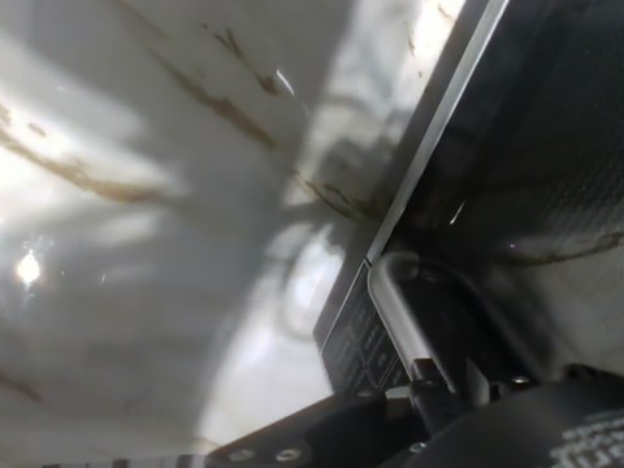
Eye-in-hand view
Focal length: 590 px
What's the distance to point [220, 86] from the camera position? Around 11.5 inches.
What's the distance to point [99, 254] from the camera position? Around 13.0 inches.
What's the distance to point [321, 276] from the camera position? Around 15.0 inches.
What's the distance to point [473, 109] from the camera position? Around 12.1 inches.
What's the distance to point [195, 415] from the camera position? Around 16.8 inches.
